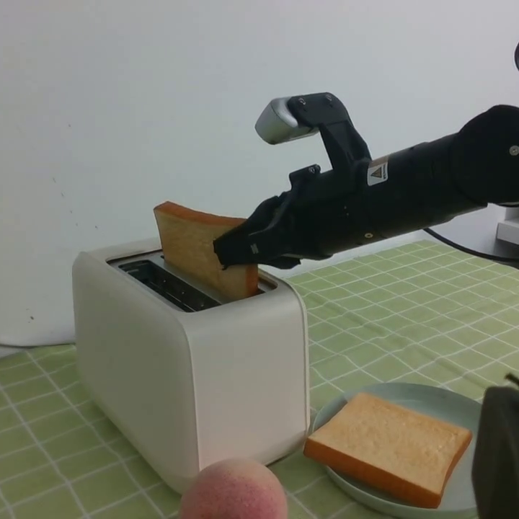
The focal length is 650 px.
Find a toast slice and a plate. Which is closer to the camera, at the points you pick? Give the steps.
Toast slice: pixel (381, 444), depth ~ 56.6 cm
Plate: pixel (432, 401), depth ~ 67.5 cm
Compare the depths: 56.6 < 67.5
Closer: toast slice
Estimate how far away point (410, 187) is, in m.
0.43
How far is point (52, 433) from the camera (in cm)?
62.9
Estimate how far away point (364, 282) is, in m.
1.05
